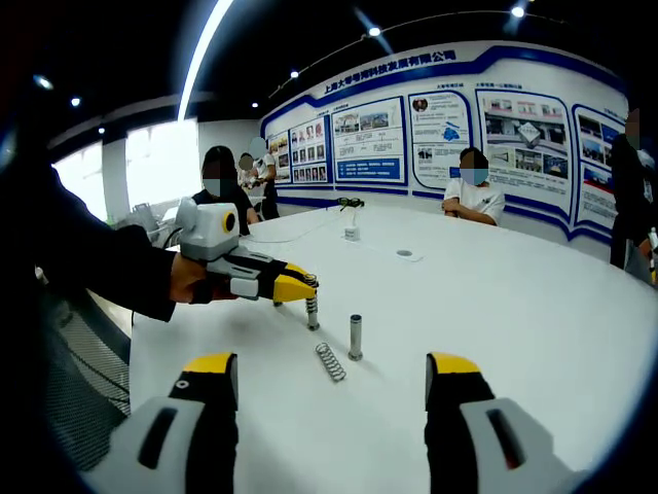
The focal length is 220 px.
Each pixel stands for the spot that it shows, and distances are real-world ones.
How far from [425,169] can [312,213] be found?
1.557 meters

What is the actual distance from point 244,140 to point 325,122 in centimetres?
241.6

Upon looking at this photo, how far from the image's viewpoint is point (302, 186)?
11.981 feet

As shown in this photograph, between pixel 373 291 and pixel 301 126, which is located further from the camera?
pixel 301 126

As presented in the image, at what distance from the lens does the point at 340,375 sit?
19.3 cm

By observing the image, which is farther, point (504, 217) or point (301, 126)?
point (301, 126)

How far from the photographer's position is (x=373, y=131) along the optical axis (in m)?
2.264

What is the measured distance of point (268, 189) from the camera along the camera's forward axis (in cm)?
243.4

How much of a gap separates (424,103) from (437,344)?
235.5cm

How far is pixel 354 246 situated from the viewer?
571 millimetres

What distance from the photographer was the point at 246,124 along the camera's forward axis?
402.4 cm

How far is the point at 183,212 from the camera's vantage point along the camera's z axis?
0.203 metres

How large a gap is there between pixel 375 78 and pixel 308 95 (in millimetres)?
1359

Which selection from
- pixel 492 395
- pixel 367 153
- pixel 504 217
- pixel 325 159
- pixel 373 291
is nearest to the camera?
pixel 492 395

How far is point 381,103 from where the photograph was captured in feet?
6.672

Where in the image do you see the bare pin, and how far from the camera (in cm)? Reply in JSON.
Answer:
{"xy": [355, 336], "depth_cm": 20.9}

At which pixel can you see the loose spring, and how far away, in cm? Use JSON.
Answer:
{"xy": [329, 360], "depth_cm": 21.0}

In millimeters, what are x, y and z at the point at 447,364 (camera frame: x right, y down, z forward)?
(80, 76, 120)

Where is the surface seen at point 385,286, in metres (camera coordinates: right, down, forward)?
(0.093, 0.056, 0.370)
